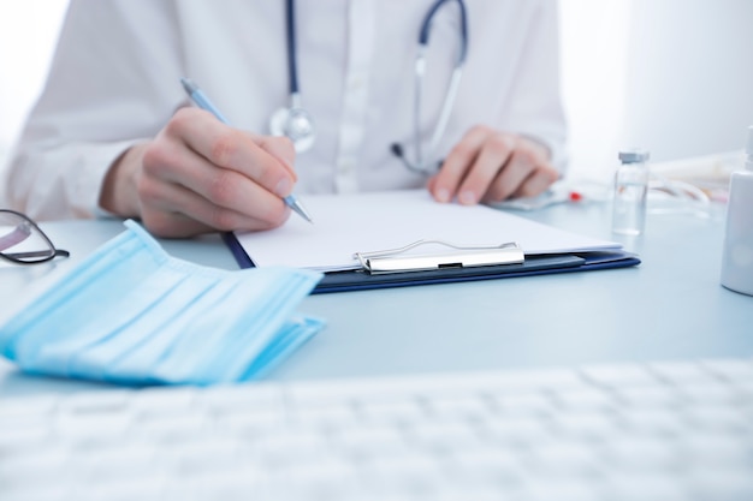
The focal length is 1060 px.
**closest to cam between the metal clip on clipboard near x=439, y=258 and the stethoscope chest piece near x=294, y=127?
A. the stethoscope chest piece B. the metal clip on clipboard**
B. the metal clip on clipboard

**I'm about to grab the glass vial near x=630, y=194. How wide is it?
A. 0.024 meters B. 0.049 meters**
A. 0.024 meters

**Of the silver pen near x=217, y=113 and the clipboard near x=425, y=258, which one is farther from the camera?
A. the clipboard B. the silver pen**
B. the silver pen

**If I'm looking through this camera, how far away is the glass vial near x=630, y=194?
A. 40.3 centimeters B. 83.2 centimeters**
B. 83.2 centimeters

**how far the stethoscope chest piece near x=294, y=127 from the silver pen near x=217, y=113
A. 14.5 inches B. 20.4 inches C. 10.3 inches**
C. 10.3 inches

